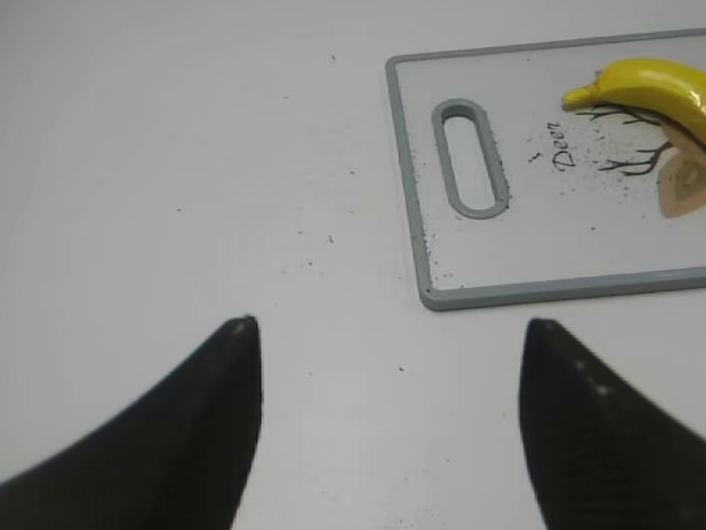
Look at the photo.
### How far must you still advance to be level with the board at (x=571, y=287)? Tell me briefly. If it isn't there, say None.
The board at (x=571, y=287): 0.234 metres.

